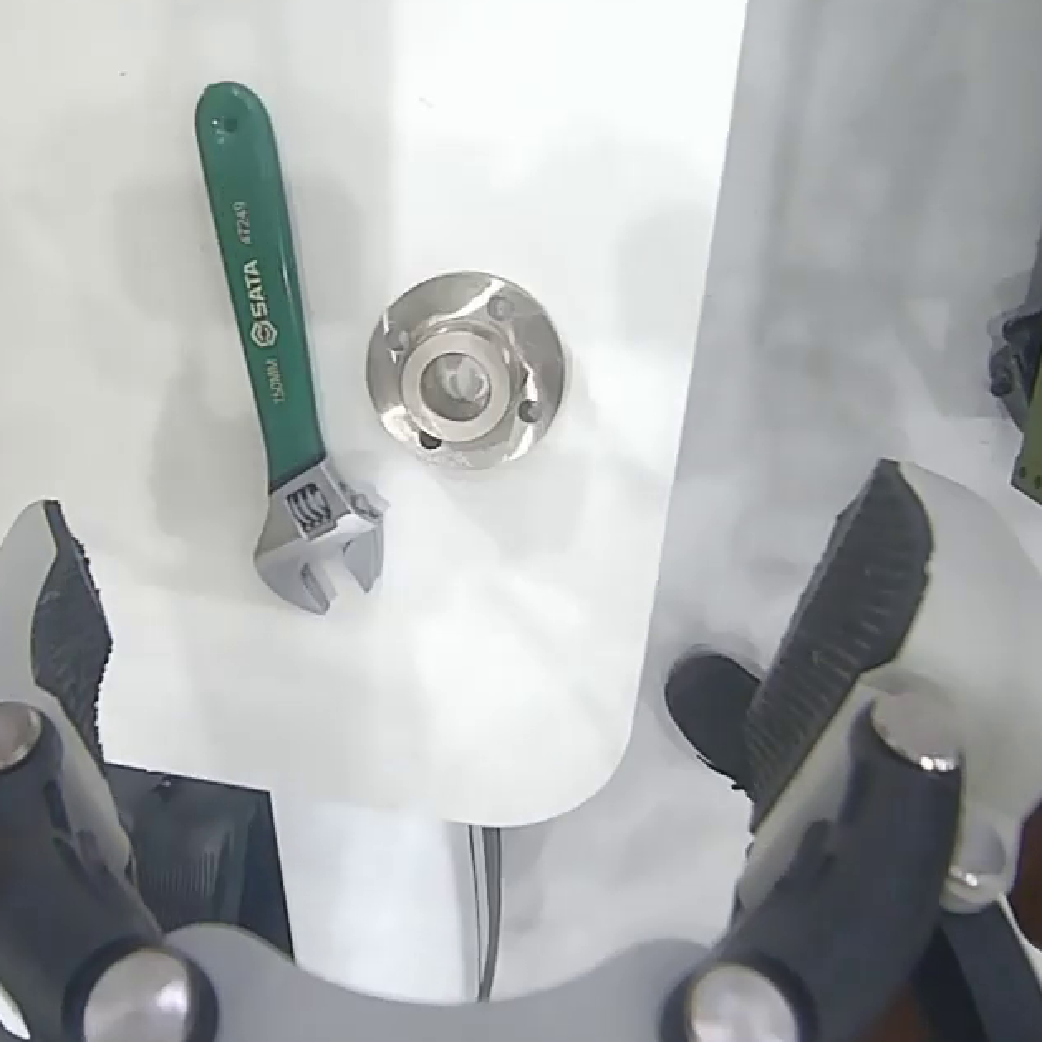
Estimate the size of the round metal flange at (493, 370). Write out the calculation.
True size ≈ 5.8 cm
Opposite edges: (366, 370), (565, 370)
Size in the image = 565 - 366 = 199 px
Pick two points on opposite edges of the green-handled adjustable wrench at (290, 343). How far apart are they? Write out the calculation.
True size ≈ 15.4 cm
Opposite edges: (256, 96), (327, 608)
Size in the image = sqrt((327 - 256)^2 + (608 - 96)^2) = 517 px
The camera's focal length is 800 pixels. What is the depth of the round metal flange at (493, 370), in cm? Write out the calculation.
Depth = focal length * true size / size in the image = 800 * 5.8 / 199 = 23.3 cm
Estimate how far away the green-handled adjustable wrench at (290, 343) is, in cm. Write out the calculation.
Depth = focal length * true size / size in the image = 800 * 15.4 / 517 = 23.8 cm
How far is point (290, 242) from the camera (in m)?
0.224
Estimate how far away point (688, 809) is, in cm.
101.0
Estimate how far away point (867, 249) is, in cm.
75.6
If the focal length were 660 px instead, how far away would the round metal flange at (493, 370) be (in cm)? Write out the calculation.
Depth = focal length * true size / size in the image = 660 * 5.8 / 199 = 19.2 cm
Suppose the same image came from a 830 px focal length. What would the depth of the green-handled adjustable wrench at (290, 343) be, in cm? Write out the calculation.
Depth = focal length * true size / size in the image = 830 * 15.4 / 517 = 24.7 cm
